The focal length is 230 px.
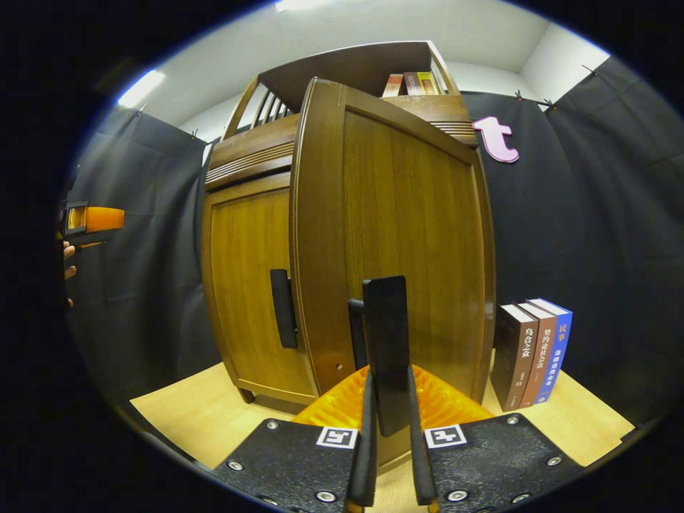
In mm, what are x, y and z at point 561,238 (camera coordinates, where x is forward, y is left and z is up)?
(570, -832, 90)

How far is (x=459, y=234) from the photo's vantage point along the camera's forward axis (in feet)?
0.83

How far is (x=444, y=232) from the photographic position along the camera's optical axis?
0.24 metres

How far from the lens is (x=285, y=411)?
463 millimetres

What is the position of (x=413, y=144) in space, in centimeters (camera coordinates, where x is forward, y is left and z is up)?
(22.2, -7.5, 14.6)

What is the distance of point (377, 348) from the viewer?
0.12 meters

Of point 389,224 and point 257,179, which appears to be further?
point 257,179

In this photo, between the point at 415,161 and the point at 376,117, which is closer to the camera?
the point at 376,117

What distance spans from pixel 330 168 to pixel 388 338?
0.472ft

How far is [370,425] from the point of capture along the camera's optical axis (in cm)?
7.2

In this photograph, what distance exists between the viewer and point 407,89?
0.45 meters

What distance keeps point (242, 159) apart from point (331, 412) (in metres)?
0.50

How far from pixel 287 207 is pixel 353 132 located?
0.750ft

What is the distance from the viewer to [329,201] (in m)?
0.17

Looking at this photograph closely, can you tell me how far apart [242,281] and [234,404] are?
0.45m

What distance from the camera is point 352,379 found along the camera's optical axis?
12.1 centimetres

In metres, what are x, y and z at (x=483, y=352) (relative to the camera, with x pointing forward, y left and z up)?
(0.285, -0.222, -0.179)

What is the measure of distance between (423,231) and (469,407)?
7.36 inches

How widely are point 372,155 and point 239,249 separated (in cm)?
32.9

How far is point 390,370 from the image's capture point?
0.12 m

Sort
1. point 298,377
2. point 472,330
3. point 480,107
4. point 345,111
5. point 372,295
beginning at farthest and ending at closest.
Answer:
point 480,107 > point 298,377 > point 472,330 > point 345,111 > point 372,295

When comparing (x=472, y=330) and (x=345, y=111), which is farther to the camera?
(x=472, y=330)

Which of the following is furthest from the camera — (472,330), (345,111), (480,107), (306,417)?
(480,107)
